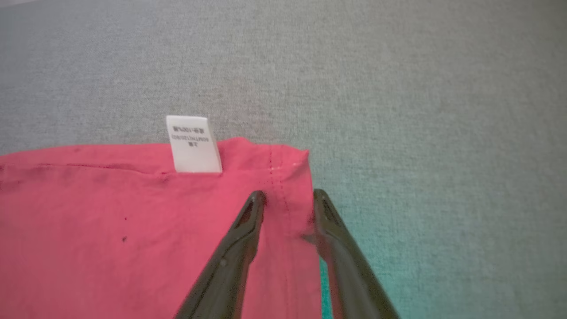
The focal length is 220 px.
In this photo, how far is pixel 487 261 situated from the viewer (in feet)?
0.381

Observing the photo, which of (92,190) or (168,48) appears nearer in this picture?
(92,190)

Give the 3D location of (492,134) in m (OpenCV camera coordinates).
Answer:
(0.137, -0.016, 0.140)

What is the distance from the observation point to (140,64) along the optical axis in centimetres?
16.8

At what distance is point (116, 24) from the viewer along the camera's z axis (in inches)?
7.32

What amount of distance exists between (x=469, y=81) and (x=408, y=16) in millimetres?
74

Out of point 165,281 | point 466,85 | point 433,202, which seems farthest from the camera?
point 466,85

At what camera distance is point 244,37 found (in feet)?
0.564

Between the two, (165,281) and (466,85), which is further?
(466,85)

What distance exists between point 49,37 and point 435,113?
329mm

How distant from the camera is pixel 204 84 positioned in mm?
158

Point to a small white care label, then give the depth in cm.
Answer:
(194,143), 11.1 cm

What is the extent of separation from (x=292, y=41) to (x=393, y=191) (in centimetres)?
13.0

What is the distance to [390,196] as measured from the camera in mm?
132

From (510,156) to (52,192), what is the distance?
0.905ft

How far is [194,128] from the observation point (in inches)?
4.21

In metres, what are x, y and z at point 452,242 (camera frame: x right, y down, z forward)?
(0.095, 0.047, 0.121)

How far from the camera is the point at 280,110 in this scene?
0.489 ft
